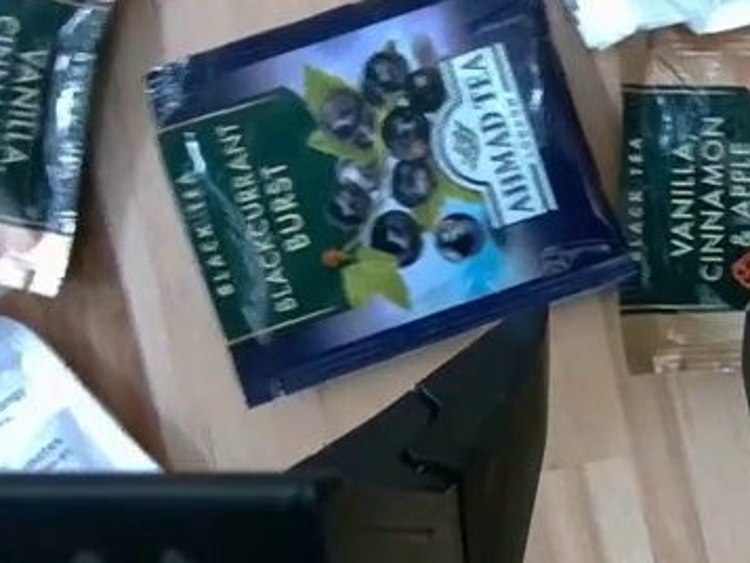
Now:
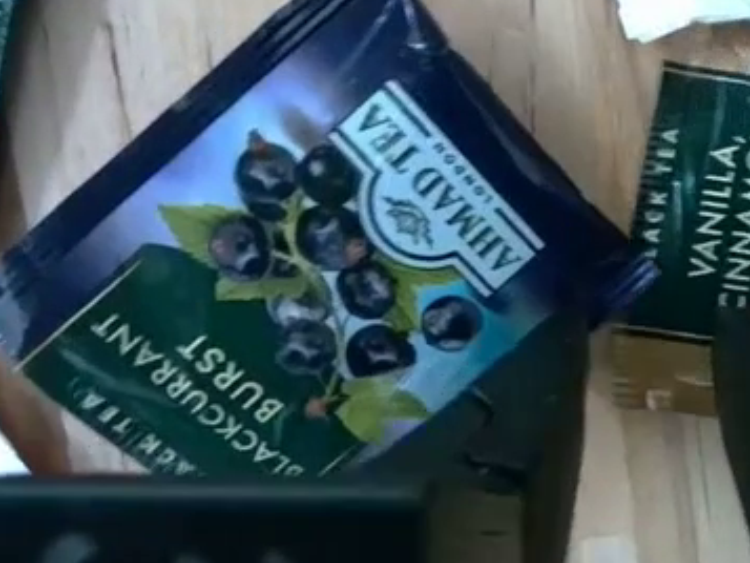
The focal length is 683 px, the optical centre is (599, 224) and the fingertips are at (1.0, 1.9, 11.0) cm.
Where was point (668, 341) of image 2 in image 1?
[663, 315]
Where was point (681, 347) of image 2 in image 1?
[675, 318]
